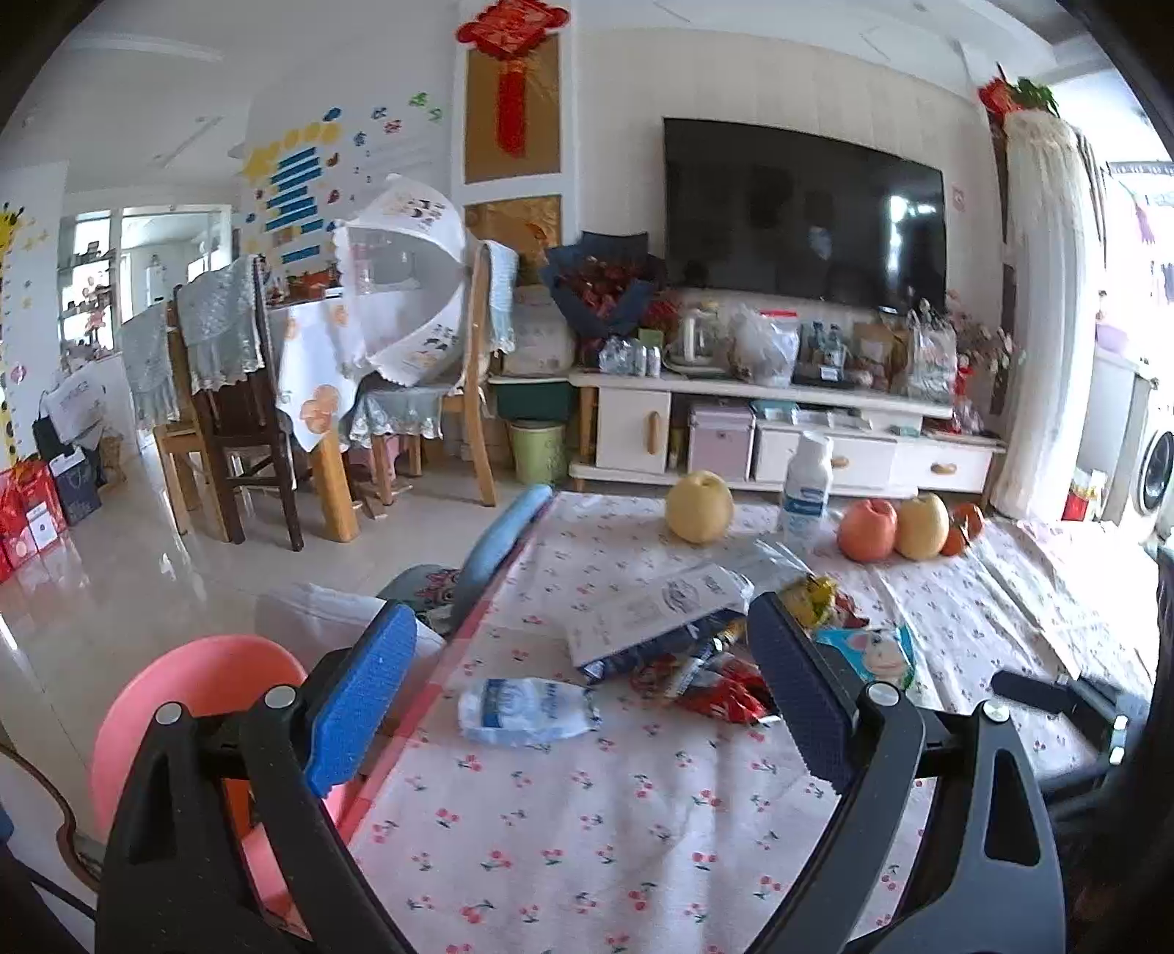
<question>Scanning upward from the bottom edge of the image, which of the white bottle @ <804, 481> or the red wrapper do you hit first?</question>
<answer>The red wrapper</answer>
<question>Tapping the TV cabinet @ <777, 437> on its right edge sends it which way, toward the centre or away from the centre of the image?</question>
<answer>Toward the centre</answer>
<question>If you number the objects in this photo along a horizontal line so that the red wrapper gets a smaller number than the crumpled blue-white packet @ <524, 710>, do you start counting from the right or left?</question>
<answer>Right</answer>
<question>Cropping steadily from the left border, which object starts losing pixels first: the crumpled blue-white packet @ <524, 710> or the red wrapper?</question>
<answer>The crumpled blue-white packet</answer>
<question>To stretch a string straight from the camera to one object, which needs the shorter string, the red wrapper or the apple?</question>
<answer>The red wrapper</answer>
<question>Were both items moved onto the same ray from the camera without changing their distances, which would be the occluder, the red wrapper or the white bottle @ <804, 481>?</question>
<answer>The red wrapper</answer>
